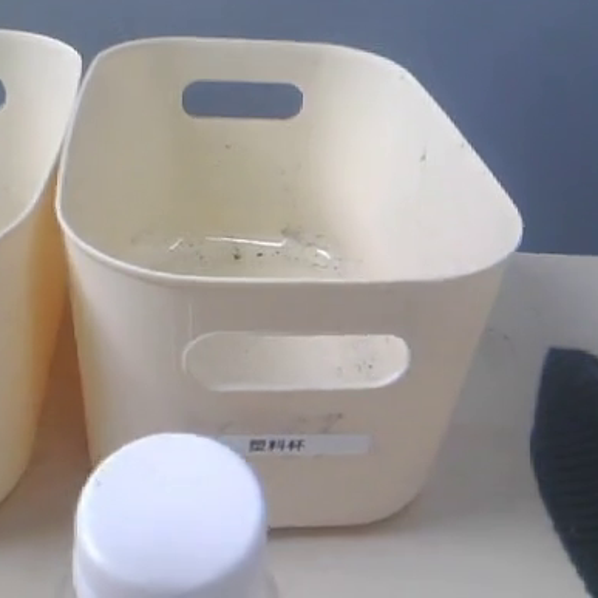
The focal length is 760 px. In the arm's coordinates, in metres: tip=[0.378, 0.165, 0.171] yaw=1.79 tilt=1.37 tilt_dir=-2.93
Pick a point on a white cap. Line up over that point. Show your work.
White cap: at (170, 513)
Going straight down, the gripper lands at: (225, 569)
Gap right in the picture ≈ -0.011 m
Gap up in the picture ≈ 0.012 m
Picture right, in the arm's axes = (cos(yaw), sin(yaw)) = (cos(1.79), sin(1.79)) = (-0.217, 0.976)
Picture up, in the arm's axes = (-sin(yaw), cos(yaw)) = (-0.976, -0.217)
Move = gap right * picture right + gap up * picture up = -0.011 * (-0.217, 0.976) + 0.012 * (-0.976, -0.217) = (-0.009, -0.013) m
Goal = tip + move = (0.378, 0.165) + (-0.009, -0.013) = (0.369, 0.152) m
Length of the move = sqrt((-0.009)^2 + (-0.013)^2) = 0.016 m
Lined up to begin with (within 0.02 m)? 0.016 < 0.02, so yes
